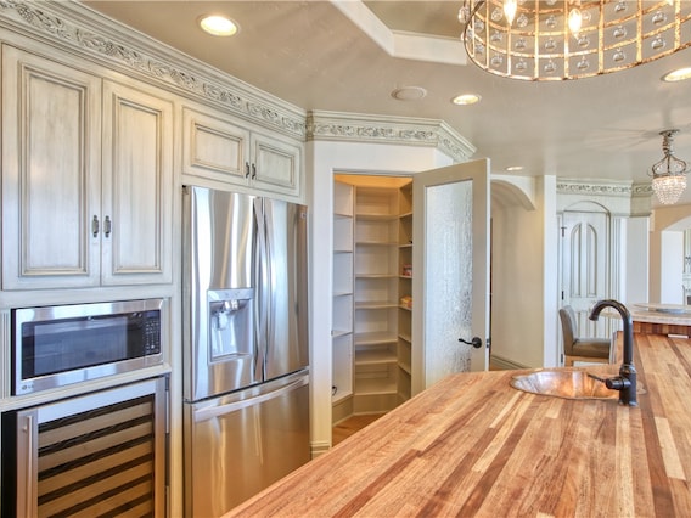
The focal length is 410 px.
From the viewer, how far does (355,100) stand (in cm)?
251

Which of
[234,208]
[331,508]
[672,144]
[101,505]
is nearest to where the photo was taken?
[331,508]

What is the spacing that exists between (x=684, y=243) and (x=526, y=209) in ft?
19.0

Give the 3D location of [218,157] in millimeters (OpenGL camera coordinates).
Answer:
(-688, 550, -2200)

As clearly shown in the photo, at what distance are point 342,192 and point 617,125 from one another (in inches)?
86.1

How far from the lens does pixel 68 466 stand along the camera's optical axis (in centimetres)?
159

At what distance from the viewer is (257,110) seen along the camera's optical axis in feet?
7.95

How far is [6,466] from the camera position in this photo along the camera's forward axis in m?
1.44

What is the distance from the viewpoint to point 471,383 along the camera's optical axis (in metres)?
1.67

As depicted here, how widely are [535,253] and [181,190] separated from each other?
168 inches

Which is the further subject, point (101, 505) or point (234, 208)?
point (234, 208)

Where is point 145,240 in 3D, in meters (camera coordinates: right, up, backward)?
(-0.91, 0.09, -1.85)

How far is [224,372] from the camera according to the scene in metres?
2.10

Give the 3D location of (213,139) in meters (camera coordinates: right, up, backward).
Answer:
(-0.71, 0.64, -2.18)

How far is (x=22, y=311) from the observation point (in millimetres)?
1466

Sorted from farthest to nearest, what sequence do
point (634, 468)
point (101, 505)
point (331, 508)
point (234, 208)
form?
point (234, 208)
point (101, 505)
point (634, 468)
point (331, 508)

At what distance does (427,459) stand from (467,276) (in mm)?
1795

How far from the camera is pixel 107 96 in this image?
173 cm

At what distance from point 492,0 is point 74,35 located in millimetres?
1583

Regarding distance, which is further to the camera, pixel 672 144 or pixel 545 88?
pixel 672 144

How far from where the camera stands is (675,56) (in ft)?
6.44

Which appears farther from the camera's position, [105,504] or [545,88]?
[545,88]

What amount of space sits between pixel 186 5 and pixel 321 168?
1.32 m
